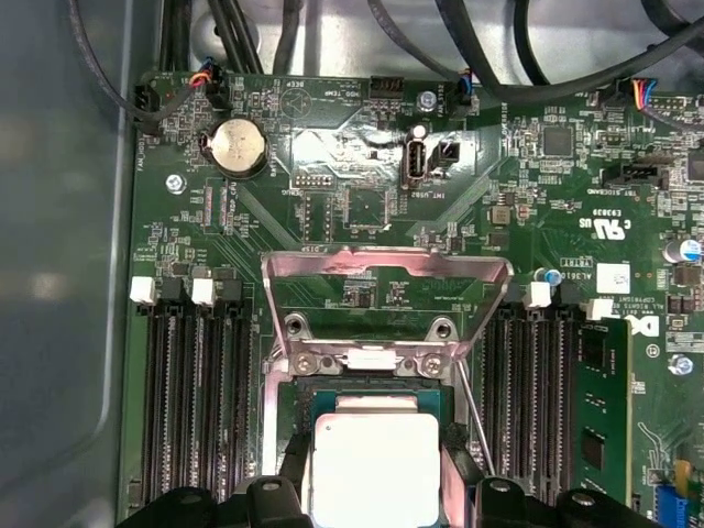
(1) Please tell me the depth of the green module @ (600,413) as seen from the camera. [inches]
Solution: 5.7 inches
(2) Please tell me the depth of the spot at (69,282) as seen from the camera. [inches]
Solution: 5.2 inches
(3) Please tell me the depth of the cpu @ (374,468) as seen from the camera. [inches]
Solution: 5.7 inches
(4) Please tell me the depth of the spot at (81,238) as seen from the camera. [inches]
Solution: 5.4 inches
